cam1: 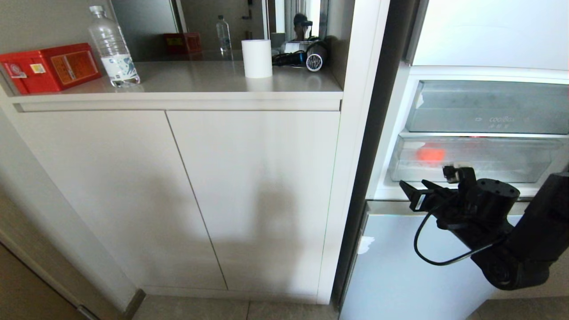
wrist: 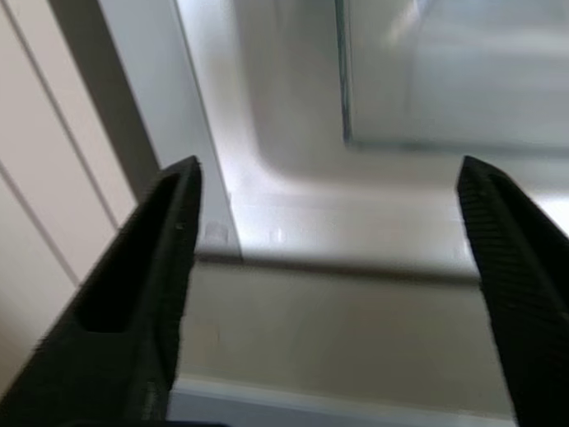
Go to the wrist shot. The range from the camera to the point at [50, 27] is 21 cm.
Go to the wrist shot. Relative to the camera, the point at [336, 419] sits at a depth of 24 cm.
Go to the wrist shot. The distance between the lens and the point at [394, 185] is 23 cm.
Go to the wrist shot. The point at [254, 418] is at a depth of 25 cm.
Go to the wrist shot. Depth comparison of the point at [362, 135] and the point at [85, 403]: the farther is the point at [362, 135].
